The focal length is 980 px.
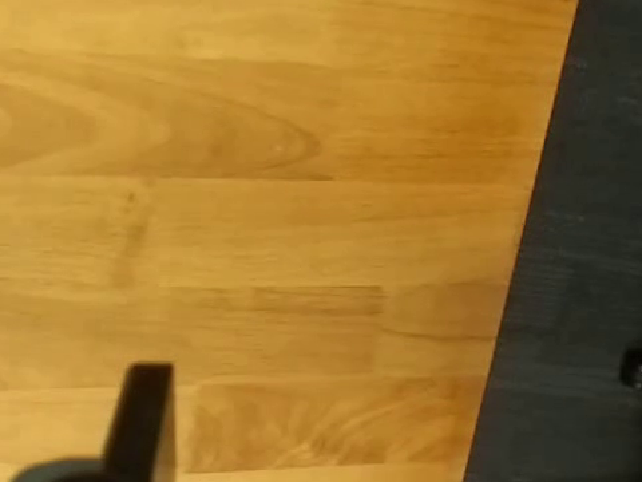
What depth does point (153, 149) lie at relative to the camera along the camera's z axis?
598mm

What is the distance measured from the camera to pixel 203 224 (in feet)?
2.059

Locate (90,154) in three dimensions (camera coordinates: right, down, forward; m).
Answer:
(-0.140, -0.052, 0.587)

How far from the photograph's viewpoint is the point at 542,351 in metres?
1.646

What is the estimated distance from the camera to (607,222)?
5.194 ft

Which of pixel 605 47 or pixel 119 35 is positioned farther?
pixel 605 47

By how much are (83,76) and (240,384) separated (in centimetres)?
24.3

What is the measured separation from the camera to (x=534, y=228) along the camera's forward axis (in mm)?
1546

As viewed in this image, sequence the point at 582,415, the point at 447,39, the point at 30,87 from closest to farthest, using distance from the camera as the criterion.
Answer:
the point at 30,87
the point at 447,39
the point at 582,415

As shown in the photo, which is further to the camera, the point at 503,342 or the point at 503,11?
the point at 503,342

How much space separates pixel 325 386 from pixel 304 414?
27 mm

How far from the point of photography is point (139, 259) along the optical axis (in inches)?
24.56

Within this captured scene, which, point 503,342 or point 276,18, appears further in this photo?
point 503,342

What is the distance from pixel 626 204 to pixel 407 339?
3.190 feet

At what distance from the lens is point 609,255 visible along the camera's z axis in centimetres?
160.7

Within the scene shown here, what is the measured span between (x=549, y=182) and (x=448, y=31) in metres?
0.940

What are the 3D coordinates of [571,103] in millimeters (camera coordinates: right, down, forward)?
(365, -200, 1481)

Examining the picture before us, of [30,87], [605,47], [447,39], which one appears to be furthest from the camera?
[605,47]

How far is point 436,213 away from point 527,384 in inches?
41.71

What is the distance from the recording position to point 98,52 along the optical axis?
0.565 metres

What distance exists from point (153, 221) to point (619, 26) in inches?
40.74

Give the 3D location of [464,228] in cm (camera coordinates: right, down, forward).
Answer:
(9.8, -0.8, 68.4)

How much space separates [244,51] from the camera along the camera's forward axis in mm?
590
